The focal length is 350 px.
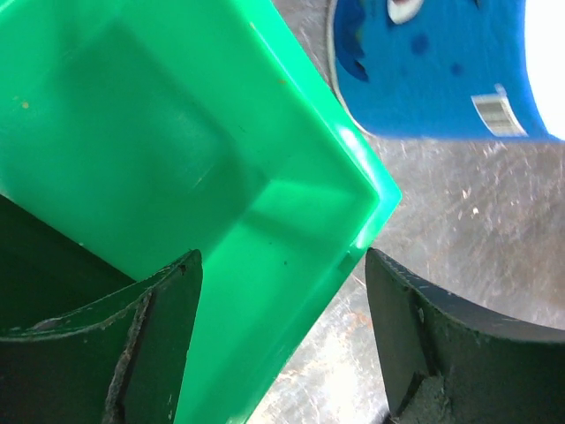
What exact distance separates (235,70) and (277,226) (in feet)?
0.225

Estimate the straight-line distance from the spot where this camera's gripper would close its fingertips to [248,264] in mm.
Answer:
18

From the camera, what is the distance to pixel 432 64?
0.473 feet

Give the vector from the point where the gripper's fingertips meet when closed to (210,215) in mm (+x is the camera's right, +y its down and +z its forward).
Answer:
(-36, -18, 22)

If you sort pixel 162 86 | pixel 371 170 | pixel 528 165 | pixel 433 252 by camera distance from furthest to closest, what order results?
1. pixel 528 165
2. pixel 433 252
3. pixel 162 86
4. pixel 371 170

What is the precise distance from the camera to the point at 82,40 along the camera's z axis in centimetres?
13.4

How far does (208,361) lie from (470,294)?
0.906 ft

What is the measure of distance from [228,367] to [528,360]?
0.354ft

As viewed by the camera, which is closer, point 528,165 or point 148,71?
point 148,71

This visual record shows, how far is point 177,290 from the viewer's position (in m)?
0.113

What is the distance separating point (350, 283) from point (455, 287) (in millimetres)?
131

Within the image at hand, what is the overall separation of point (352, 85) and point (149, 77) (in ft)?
0.335

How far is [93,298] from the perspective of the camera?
15.0cm

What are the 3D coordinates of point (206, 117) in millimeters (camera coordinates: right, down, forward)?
(-38, -45, 161)

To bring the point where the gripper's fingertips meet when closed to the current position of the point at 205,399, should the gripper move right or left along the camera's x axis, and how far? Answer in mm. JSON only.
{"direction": "left", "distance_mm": 29}

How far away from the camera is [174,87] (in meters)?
0.153

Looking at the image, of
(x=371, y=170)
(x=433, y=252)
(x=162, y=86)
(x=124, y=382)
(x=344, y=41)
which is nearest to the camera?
(x=124, y=382)

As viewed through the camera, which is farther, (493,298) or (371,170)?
(493,298)

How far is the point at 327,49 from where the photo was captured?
19.1 cm

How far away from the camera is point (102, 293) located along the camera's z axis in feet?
0.499

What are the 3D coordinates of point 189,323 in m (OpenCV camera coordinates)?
(-0.036, 0.040, 0.126)

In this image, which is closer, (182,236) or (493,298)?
(182,236)

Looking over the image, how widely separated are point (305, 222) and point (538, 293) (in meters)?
0.402

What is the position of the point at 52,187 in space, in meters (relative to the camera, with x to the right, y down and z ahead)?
(-0.094, -0.010, 0.136)

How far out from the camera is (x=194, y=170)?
0.539 feet

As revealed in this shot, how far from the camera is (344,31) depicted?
177 mm

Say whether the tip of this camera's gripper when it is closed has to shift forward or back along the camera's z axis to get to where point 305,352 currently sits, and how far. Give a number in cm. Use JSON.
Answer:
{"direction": "forward", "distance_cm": 7.5}
